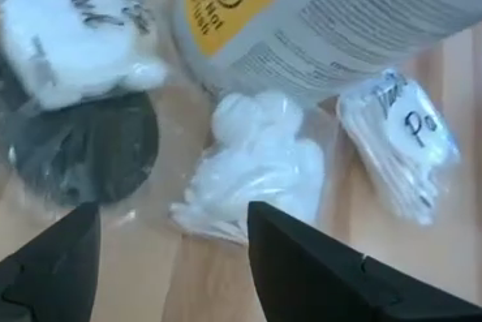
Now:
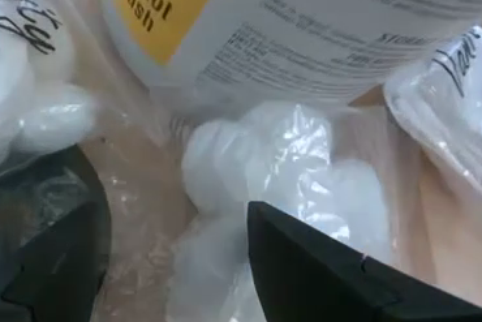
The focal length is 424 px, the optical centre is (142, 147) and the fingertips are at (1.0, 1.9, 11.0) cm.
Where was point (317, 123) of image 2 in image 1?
[295, 111]
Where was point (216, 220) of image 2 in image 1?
[226, 150]
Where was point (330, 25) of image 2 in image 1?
[306, 52]
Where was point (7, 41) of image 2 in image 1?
[127, 22]
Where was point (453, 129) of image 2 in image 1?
[376, 137]
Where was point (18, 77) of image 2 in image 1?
[130, 44]
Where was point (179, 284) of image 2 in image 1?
[195, 179]
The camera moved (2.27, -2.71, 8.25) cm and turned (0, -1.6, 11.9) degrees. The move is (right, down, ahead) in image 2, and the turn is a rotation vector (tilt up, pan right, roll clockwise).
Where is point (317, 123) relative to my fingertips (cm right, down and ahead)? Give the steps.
Same point in image 1: (295, 111)
Lens distortion: small
With the camera's turn undone = (295, 111) rotated by (0, 1.6, -11.9) degrees = (298, 78)
Shift in y = 78 - 123 = -45 px
Pixels from centre = 78 - 147 = -69 px
Depth = (focal length * move down - pixels from centre * move ahead) / shift = (424 * (-2.71) - (-69) * 8.25) / (-45) = (-1149.04 - (-569.25)) / (-45) = -579.79 / (-45) = 12.9 cm
Right of the camera = (x - centre x) * depth / focal length = (317 - 142) * 12.9 / 424 = 5.3 cm
Down from the camera = (y - centre y) * depth / focal length = (123 - 147) * 12.9 / 424 = -0.7 cm
From the fingertips = (right, down, depth) - fingertips = (5.3, -0.7, 12.9) - (1.0, 1.9, 11.0) = (4.3, -2.6, 1.9) cm
Is that point where the fingertips would close? no
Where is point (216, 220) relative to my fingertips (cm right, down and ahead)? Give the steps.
Same point in image 1: (226, 150)
Lens distortion: small
With the camera's turn undone = (226, 150) rotated by (0, 1.6, -11.9) degrees = (237, 131)
Shift in y = 131 - 220 = -89 px
Pixels from centre = 131 - 147 = -16 px
Depth = (focal length * move down - pixels from centre * move ahead) / shift = (424 * (-2.71) - (-16) * 8.25) / (-89) = (-1149.04 - (-132)) / (-89) = -1017.04 / (-89) = 11.4 cm
Right of the camera = (x - centre x) * depth / focal length = (216 - 142) * 11.4 / 424 = 2.0 cm
Down from the camera = (y - centre y) * depth / focal length = (220 - 147) * 11.4 / 424 = 2.0 cm
From the fingertips = (right, down, depth) - fingertips = (2.0, 2.0, 11.4) - (1.0, 1.9, 11.0) = (1.0, 0.1, 0.4) cm
Is that point where the fingertips would close? yes
